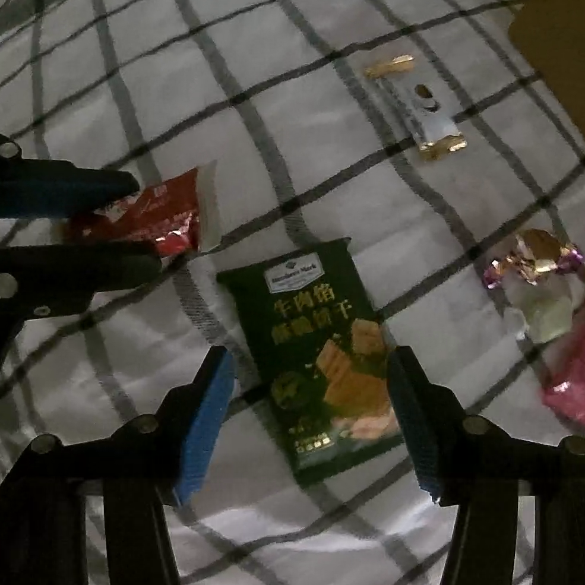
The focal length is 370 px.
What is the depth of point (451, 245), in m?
0.146
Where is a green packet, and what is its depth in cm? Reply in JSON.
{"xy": [305, 298], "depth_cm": 12.8}
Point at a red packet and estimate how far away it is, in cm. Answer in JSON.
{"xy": [163, 215], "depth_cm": 10.2}
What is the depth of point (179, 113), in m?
0.154
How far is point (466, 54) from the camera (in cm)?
17.2
